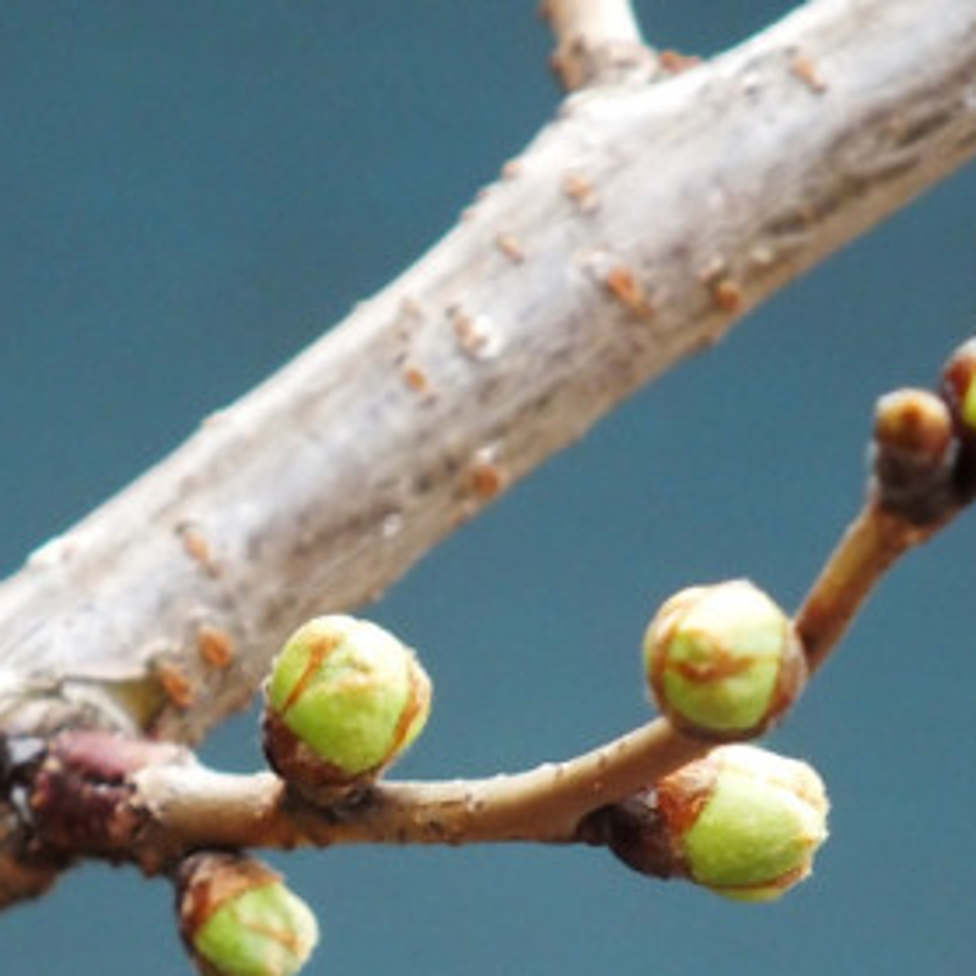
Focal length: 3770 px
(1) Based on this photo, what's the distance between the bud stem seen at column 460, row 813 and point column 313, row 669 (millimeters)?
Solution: 4
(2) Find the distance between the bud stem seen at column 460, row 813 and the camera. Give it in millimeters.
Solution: 74
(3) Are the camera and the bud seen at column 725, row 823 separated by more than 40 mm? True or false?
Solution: True
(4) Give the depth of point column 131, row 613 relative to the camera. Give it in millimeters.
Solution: 94
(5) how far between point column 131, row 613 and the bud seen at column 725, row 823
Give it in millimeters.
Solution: 22
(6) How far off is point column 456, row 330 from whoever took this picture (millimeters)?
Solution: 97
